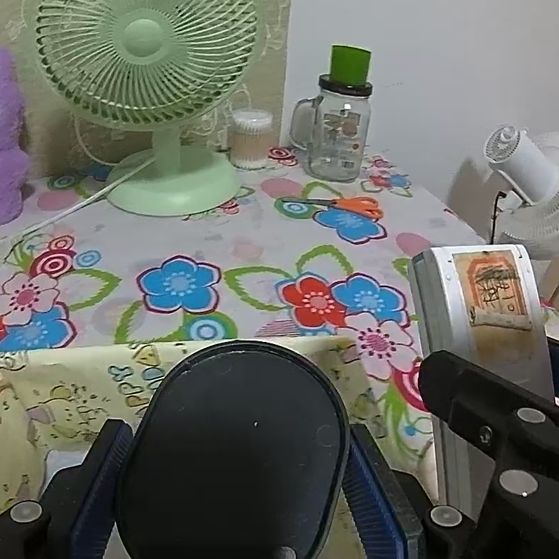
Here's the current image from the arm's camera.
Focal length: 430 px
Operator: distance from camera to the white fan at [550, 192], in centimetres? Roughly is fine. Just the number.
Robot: 65
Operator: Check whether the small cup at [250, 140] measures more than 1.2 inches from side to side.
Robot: Yep
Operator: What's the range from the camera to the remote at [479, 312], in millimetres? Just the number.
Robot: 118
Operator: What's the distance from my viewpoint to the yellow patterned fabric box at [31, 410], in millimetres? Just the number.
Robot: 225
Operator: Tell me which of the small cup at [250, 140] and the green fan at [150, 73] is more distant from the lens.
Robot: small cup
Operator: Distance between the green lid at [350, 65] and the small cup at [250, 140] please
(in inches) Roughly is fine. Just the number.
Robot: 7
